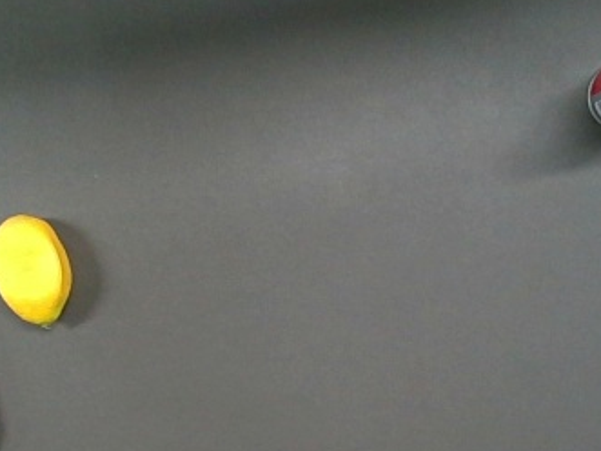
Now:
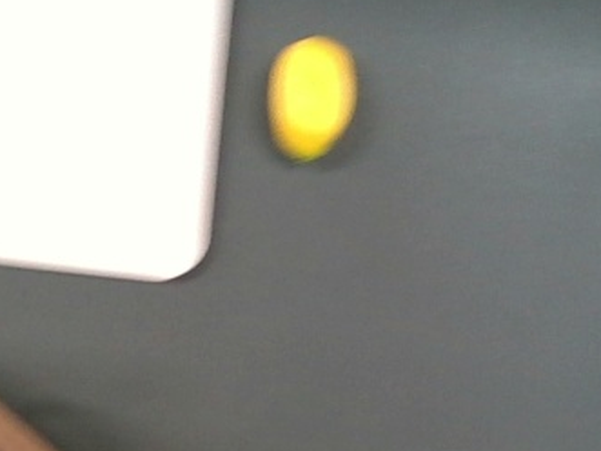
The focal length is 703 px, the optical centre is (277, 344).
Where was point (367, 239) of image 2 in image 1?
[135, 373]
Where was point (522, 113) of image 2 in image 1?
[233, 217]
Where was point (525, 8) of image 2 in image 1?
[200, 125]
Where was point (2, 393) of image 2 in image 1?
out of view
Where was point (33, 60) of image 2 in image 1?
out of view
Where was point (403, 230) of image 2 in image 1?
[165, 354]
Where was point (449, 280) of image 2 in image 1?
[225, 387]
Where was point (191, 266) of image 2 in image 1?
out of view
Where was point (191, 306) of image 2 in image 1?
out of view
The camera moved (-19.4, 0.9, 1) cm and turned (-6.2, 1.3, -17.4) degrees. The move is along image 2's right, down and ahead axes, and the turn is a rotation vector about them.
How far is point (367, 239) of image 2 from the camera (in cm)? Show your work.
In image 1: (135, 373)
Lens distortion: small
With the camera's turn undone = (135, 373) rotated by (6.2, -1.3, 17.4) degrees = (127, 251)
Disparity in x = 127 - 367 = -240 px
Pixels from centre = 127 - 277 = -150 px
Depth = (focal length * move right - pixels from centre * move ahead) / disparity = (703 * (-19.4) - (-150) * 1) / (-240) = (-13638.2 - (-150)) / (-240) = -13488.2 / (-240) = 56.2 cm
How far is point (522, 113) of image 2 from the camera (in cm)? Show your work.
In image 1: (233, 217)
Lens distortion: small
With the camera's turn undone = (233, 217) rotated by (6.2, -1.3, 17.4) degrees = (269, 127)
Disparity in x = 269 - 522 = -253 px
Pixels from centre = 269 - 277 = -8 px
Depth = (focal length * move right - pixels from centre * move ahead) / disparity = (703 * (-19.4) - (-8) * 1) / (-253) = (-13638.2 - (-8)) / (-253) = -13630.2 / (-253) = 53.9 cm
